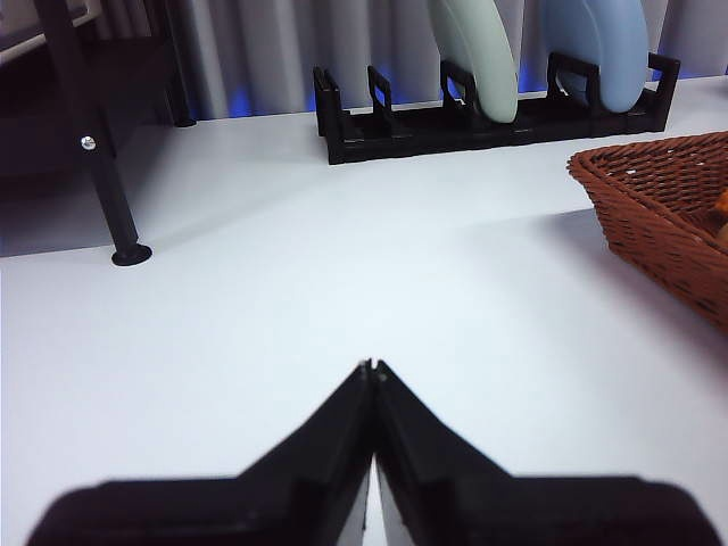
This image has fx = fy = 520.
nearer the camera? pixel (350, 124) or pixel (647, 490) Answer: pixel (647, 490)
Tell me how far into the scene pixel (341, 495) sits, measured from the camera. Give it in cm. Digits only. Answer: 8.3
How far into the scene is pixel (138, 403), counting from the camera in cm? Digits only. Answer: 27.3
